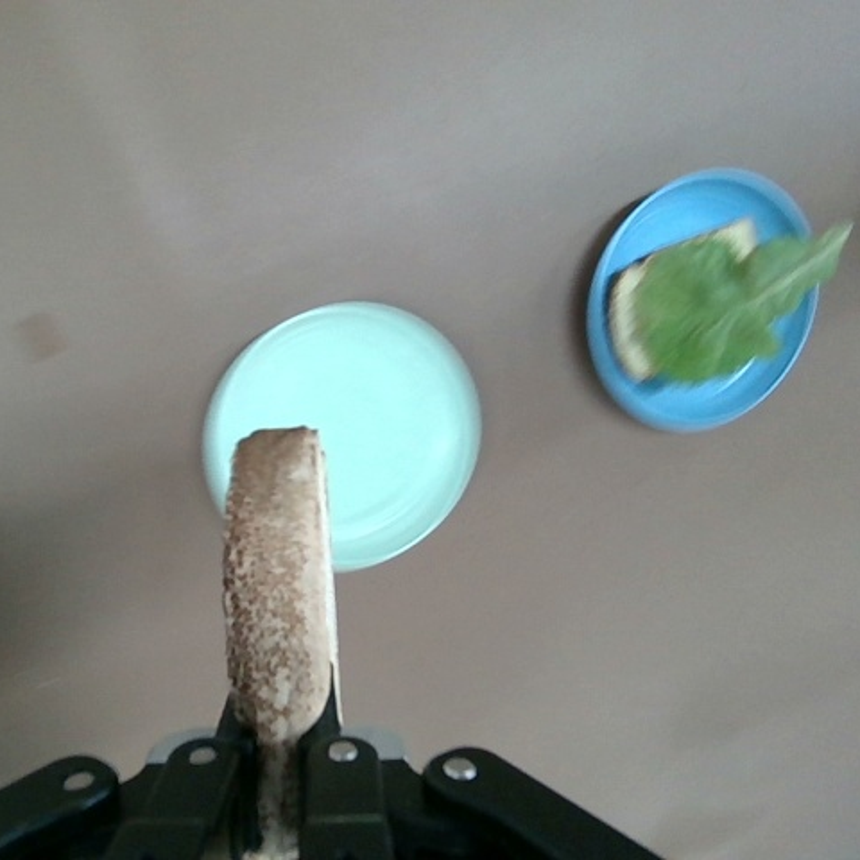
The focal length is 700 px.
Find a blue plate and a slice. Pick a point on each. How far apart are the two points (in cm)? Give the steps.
Blue plate: pixel (359, 371), depth ≈ 52.2 cm
Slice: pixel (280, 613), depth ≈ 12.4 cm
Offset in the image plane ≈ 8.6 cm
Depth offset = 52.2 - 12.4 = 39.8 cm
Straight-line distance = √(offset in the image plane² + depth offset²) = √(8.6² + 39.8²) = 40.7 cm
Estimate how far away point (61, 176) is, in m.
0.462
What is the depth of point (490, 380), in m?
0.549
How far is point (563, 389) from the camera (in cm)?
56.3
